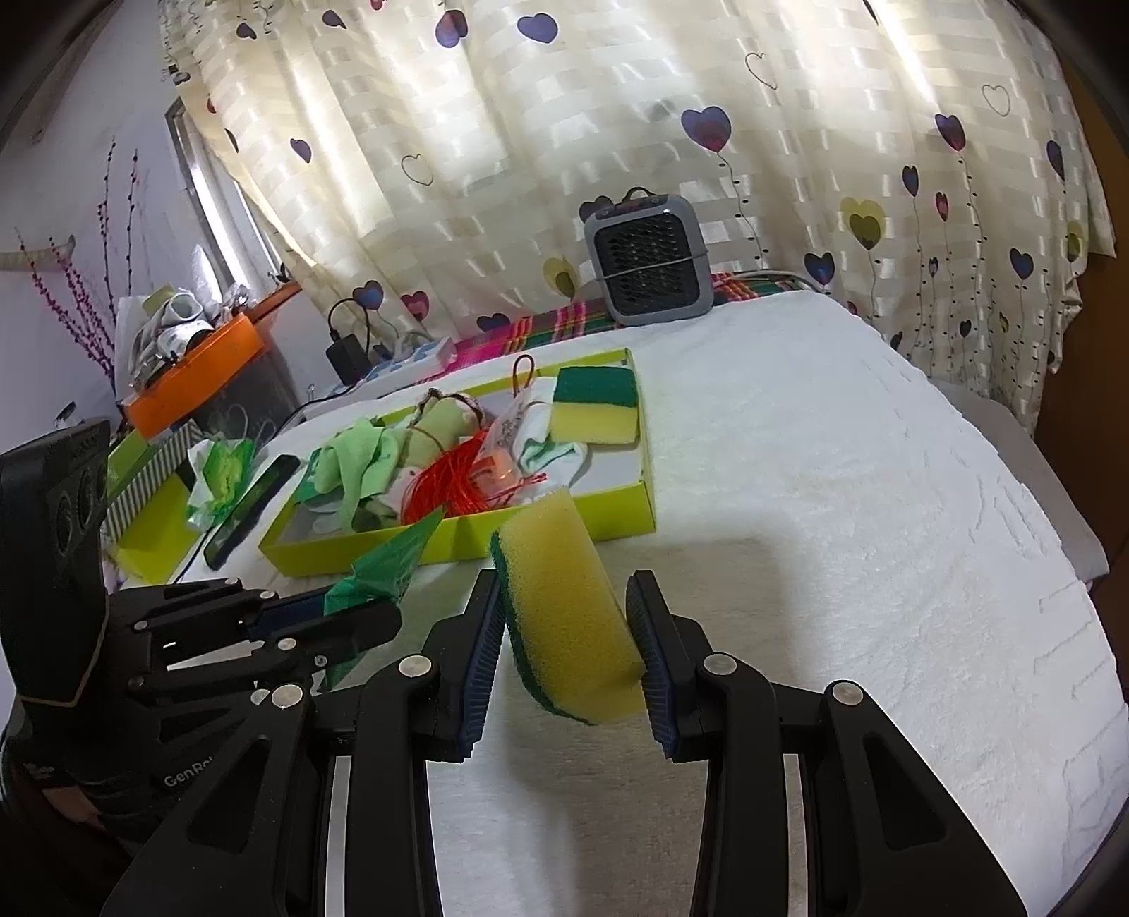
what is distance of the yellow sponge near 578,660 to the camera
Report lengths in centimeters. About 8.9 cm
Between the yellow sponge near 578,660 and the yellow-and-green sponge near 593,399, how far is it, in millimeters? About 170 mm
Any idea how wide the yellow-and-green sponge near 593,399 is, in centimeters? About 4.7 cm
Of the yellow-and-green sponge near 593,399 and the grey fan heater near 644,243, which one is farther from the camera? The grey fan heater
